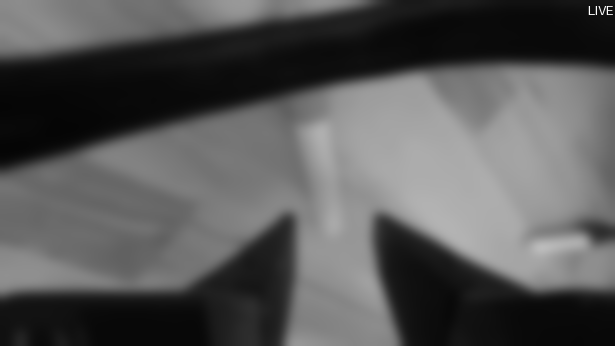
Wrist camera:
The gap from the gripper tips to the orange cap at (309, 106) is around 4cm.
